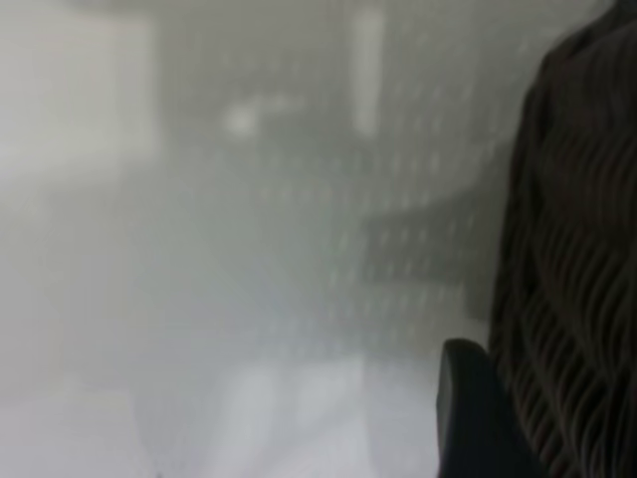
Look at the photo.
So how far away from us is the spot at (340, 254) in this picture? Answer: 19.1 cm.
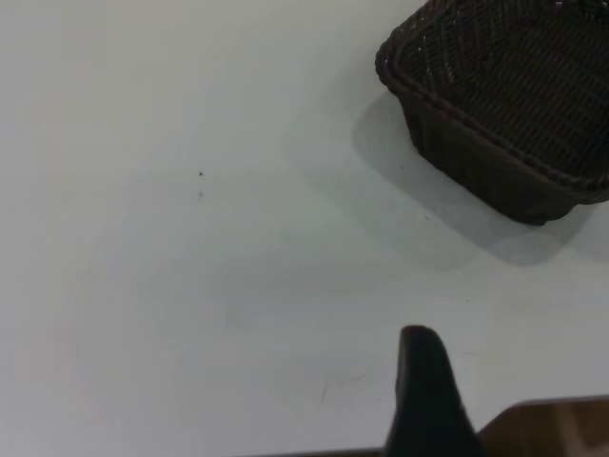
So how far away from us is the spot at (581, 436) in this picture? Answer: 40.4 cm.
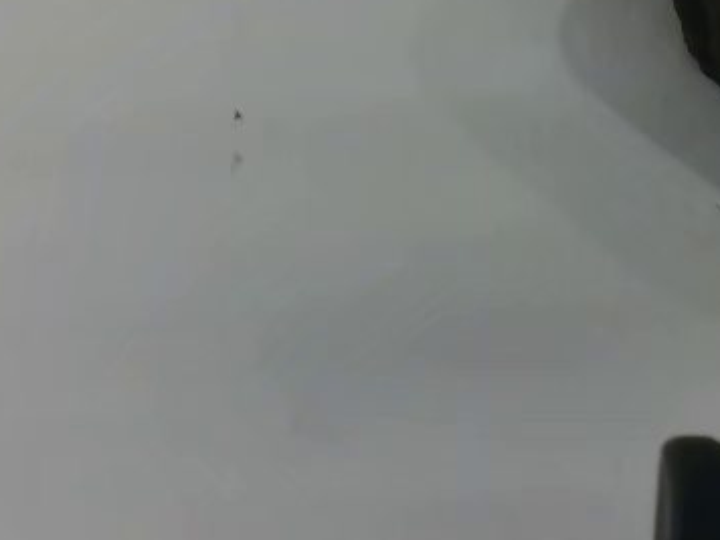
So how far away from us is the spot at (407, 358) in this picture? Answer: 45.4 cm.
